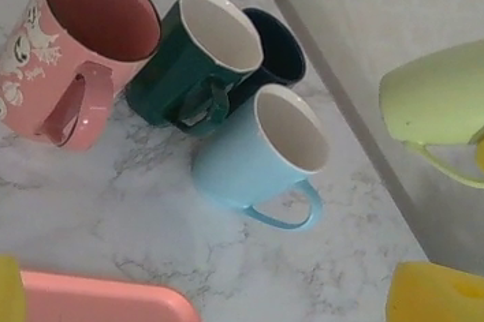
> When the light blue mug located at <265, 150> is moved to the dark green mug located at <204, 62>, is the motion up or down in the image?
up
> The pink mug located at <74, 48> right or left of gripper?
left
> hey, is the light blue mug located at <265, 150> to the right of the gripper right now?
yes
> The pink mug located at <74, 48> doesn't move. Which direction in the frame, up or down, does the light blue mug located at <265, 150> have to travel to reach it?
up
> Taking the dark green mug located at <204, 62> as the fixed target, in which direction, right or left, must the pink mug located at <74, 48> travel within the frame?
right
